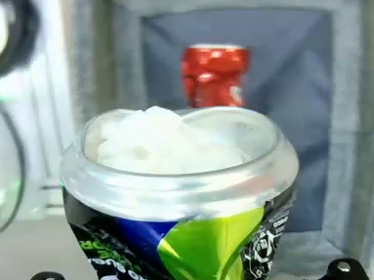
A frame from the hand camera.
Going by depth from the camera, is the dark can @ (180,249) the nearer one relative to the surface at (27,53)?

yep

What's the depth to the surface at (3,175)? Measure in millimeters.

~458 millimeters

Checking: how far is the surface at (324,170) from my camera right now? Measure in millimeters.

~303 millimeters

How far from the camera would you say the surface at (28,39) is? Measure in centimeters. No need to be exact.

~44 centimeters

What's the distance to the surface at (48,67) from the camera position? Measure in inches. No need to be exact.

~18 inches

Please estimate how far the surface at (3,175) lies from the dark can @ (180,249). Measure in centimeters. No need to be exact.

~45 centimeters

